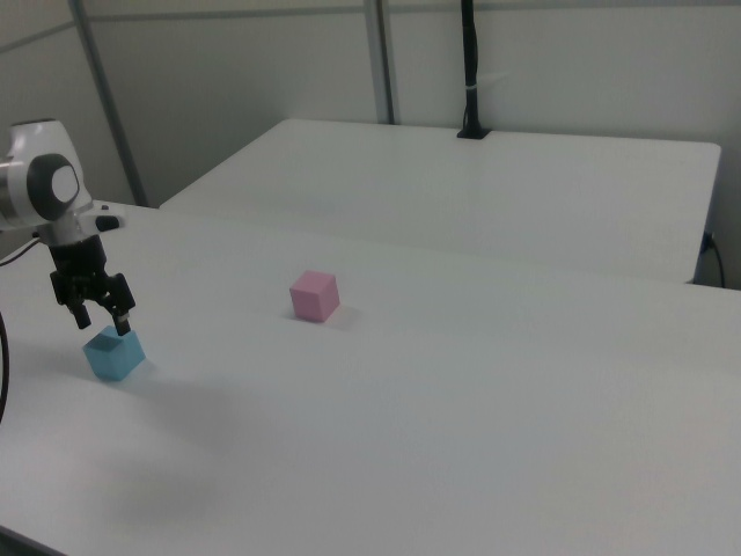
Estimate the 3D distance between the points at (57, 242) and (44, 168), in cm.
14.6
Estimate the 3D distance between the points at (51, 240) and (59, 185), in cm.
12.5
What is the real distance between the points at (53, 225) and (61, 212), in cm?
7.7
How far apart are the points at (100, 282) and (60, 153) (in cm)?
20.6
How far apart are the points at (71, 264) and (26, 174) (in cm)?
18.8
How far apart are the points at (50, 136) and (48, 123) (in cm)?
2.0
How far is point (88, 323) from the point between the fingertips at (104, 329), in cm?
4.4
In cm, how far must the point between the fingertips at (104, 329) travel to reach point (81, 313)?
5.0
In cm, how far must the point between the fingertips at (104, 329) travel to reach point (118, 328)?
5.3
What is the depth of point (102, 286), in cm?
110.0
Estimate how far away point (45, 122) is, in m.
0.997
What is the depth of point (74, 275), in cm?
107.8
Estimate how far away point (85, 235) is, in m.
1.061
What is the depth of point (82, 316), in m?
1.174
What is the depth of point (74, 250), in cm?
106.3
